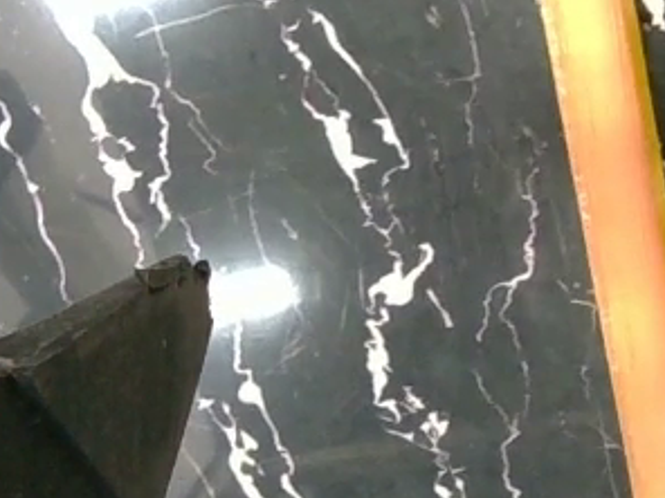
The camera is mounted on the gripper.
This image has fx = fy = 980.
What's the spatial distance between the point at (66, 252) and the point at (268, 418) in inches?
Answer:
2.9 inches
What's the distance from my viewpoint to the point at (659, 422) in inches?
Answer:
9.1 inches
What's the distance between the point at (659, 422) and the point at (322, 310) in inches?
Answer:
3.6 inches
